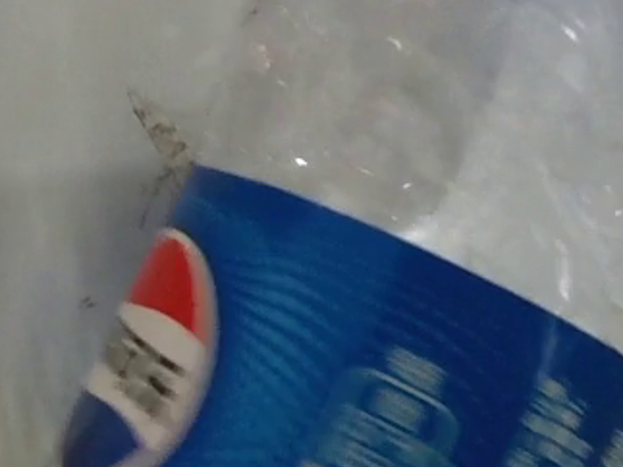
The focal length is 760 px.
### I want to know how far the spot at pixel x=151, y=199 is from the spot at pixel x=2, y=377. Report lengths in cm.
~3 cm

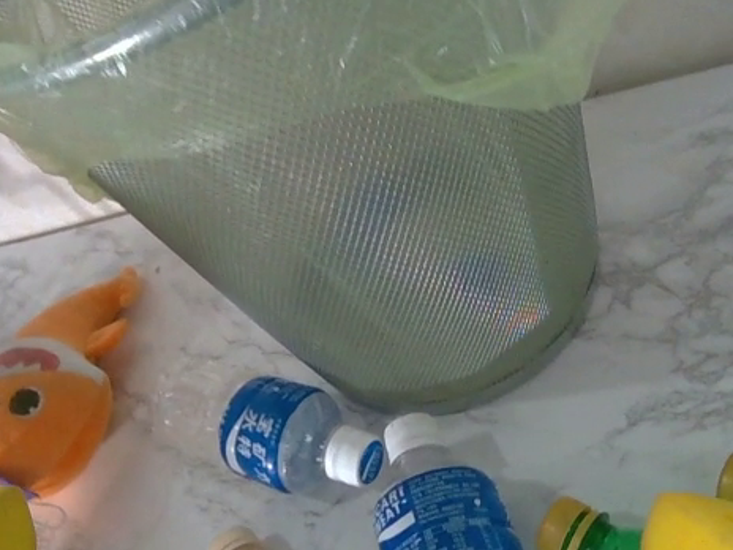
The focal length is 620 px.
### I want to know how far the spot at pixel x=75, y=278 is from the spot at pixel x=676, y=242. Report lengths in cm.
~55 cm

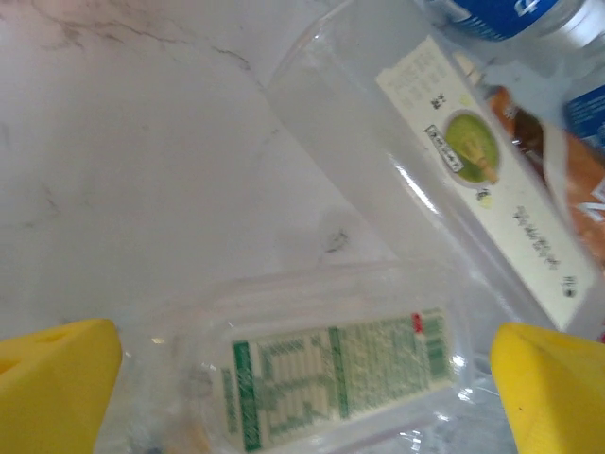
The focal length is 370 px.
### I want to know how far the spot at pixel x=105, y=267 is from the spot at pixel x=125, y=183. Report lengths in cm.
~3 cm

